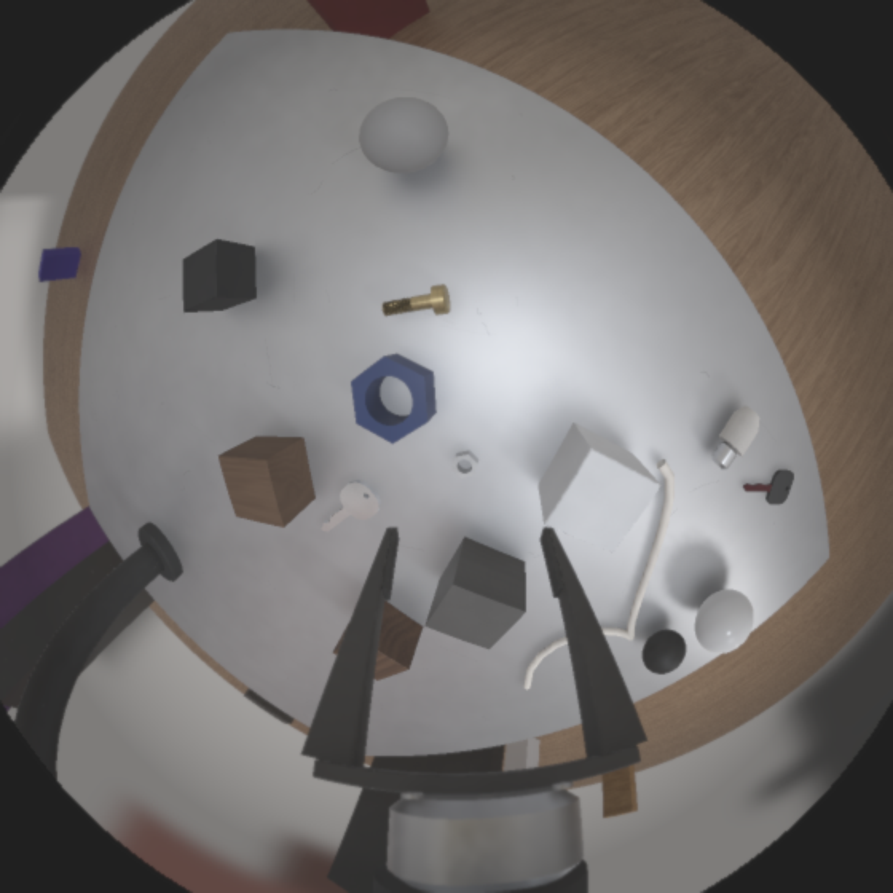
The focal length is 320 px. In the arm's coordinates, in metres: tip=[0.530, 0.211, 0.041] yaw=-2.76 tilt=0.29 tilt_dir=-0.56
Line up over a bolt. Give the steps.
Bolt: at (421, 302)
Going straight down, the gripper lands at: (481, 483)
Gap right in the picture ≈ -0.031 m
Gap up in the picture ≈ 0.098 m
Picture right, in the arm's axes = (cos(yaw), sin(yaw)) = (cos(-2.76), sin(-2.76)) = (-0.928, -0.372)
Picture up, in the arm's axes = (-sin(yaw), cos(yaw)) = (0.372, -0.928)
Move = gap right · picture right + gap up · picture up = -0.031 · (-0.928, -0.372) + 0.098 · (0.372, -0.928) = (0.065, -0.079) m
New position = tip + move = (0.530, 0.211) + (0.065, -0.079) = (0.595, 0.132) m
Length of the move = √(0.065² + (-0.079)²) = 0.102 m
Lined up before moving (within 0.02 m)? 0.102 ≥ 0.02, so no
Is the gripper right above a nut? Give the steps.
Nut: at (461, 469)
Going straight down, the gripper lands at: (481, 483)
Gap right in the picture ≈ -0.010 m
Gap up in the picture ≈ 0.009 m
Picture right, in the arm's axes = (cos(yaw), sin(yaw)) = (cos(-2.76), sin(-2.76)) = (-0.928, -0.372)
Picture up, in the arm's axes = (-sin(yaw), cos(yaw)) = (0.372, -0.928)
Move = gap right · picture right + gap up · picture up = -0.010 · (-0.928, -0.372) + 0.009 · (0.372, -0.928) = (0.013, -0.005) m
New position = tip + move = (0.530, 0.211) + (0.013, -0.005) = (0.543, 0.206) m
Length of the move = √(0.013² + (-0.005)²) = 0.014 m
Lined up (within 0.02 m)? 0.014 < 0.02, so yes
